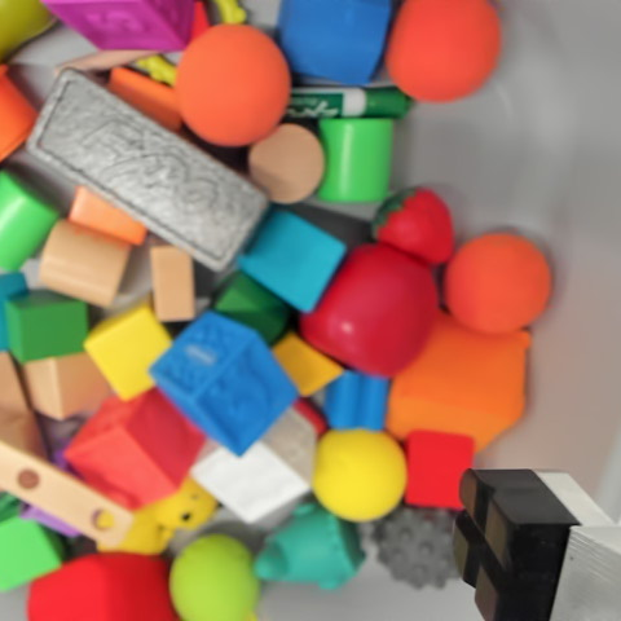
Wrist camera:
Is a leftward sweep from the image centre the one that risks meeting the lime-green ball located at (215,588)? Yes
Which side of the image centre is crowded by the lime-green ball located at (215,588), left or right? Left
